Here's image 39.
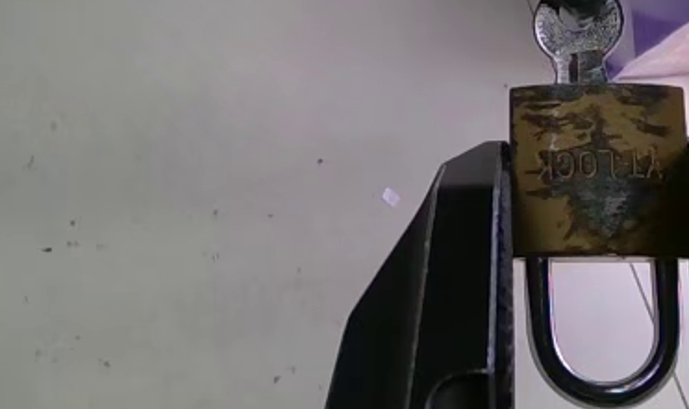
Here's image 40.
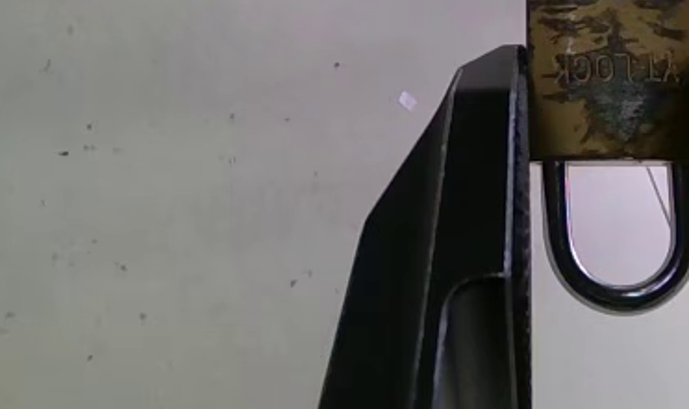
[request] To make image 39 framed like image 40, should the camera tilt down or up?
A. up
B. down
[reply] B
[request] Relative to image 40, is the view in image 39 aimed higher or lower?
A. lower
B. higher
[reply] B
